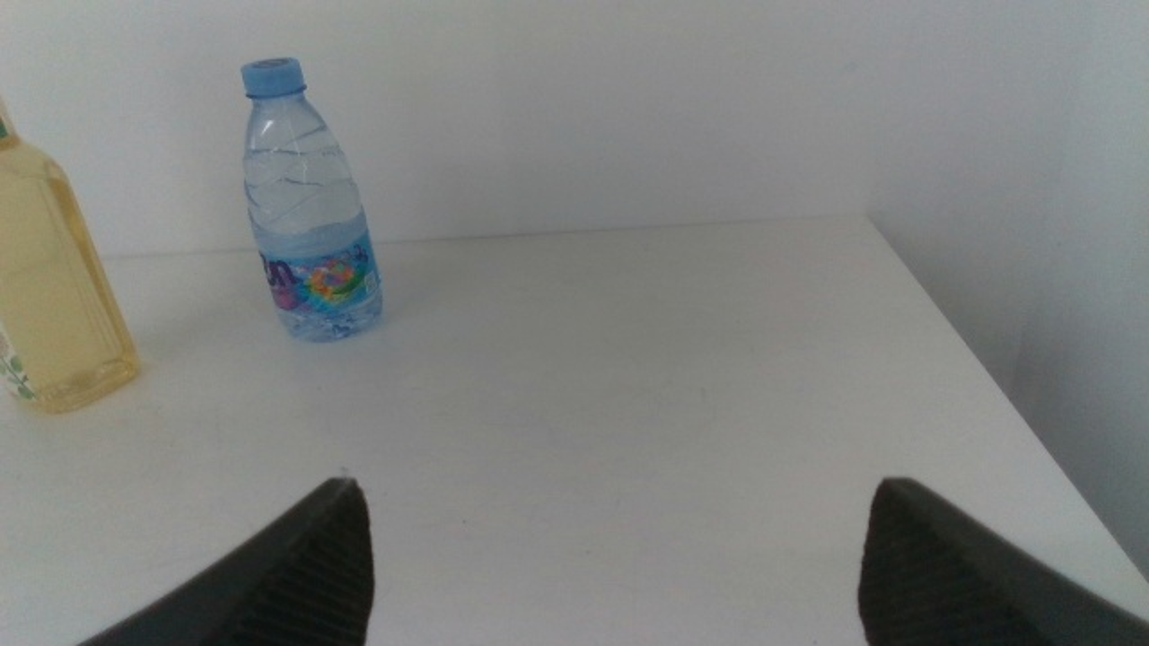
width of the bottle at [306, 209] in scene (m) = 0.065
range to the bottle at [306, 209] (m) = 0.477
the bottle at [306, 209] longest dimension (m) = 0.167
